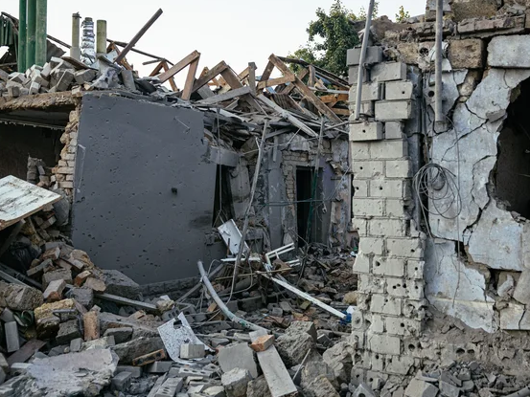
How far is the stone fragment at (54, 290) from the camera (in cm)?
631.2
